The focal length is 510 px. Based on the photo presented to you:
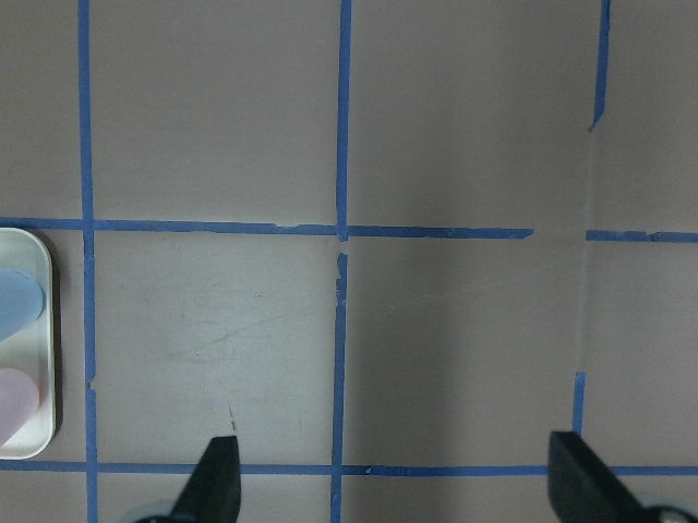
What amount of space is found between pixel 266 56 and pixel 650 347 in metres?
0.47

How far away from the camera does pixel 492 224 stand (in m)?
0.49

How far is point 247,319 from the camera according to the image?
49.2cm

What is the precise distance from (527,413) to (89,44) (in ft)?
1.80

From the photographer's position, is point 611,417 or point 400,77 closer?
point 400,77

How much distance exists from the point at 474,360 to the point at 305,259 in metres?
0.19

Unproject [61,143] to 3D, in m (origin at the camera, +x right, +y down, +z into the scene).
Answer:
(-0.271, -0.113, 0.472)

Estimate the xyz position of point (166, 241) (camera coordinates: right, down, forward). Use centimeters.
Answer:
(-17.7, -2.1, 48.3)

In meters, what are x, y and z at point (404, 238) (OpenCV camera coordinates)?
(0.050, -0.025, 0.488)

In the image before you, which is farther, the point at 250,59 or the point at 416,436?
the point at 416,436

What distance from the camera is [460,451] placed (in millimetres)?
509

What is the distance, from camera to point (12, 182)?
0.47 m

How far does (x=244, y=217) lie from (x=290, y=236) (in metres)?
0.05

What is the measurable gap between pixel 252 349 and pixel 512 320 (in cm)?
25.6

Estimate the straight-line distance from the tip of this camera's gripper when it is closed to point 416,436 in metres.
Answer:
0.37

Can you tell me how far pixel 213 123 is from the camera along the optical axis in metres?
0.47

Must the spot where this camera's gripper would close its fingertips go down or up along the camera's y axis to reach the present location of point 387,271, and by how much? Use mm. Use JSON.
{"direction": "up", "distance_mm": 49}

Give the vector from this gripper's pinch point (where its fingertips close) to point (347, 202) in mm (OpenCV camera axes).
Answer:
(-17, -116, 324)

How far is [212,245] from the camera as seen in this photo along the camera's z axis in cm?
48.4

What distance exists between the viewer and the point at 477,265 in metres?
0.49

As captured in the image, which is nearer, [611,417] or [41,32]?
[41,32]

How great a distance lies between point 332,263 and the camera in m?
0.49

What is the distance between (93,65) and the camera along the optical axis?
46.6 cm

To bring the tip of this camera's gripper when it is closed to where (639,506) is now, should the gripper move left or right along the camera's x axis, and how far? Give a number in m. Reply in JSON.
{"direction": "right", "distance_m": 0.051}

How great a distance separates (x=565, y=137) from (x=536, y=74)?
6.6 centimetres
